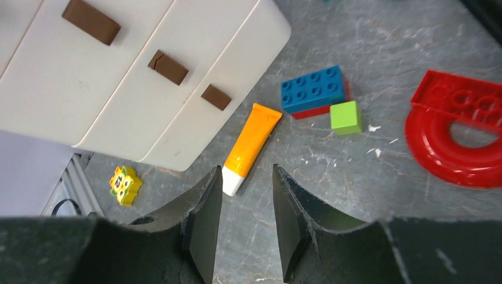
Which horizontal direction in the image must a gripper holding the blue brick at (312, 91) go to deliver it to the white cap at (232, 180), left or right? Left
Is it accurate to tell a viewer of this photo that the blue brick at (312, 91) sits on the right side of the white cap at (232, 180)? Yes
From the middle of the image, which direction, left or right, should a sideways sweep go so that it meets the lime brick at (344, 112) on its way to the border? Right
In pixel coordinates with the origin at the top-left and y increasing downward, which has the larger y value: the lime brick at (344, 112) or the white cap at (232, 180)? The white cap
